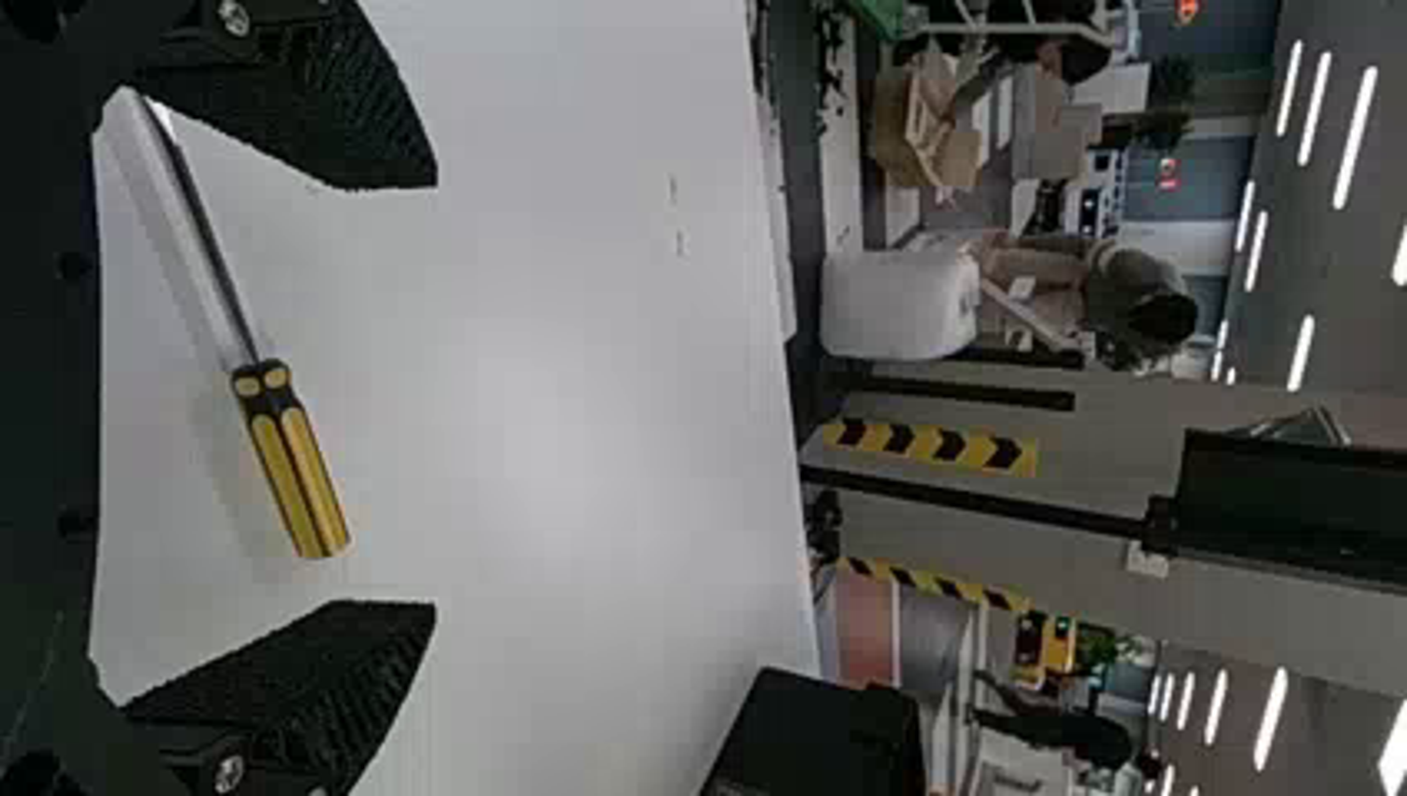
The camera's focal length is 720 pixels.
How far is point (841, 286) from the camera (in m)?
2.606
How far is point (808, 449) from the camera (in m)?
2.795
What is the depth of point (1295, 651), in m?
2.306
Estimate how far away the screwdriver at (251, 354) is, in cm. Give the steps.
True span ≈ 15.8 cm
Edge pixels: (162, 121), (328, 555)
Span in pixels = √((328 - 162)² + (555 - 121)²) = 465 px
Distance = focal length × true span / span in pixels = 720 × 15.8 / 465 = 24.5 cm
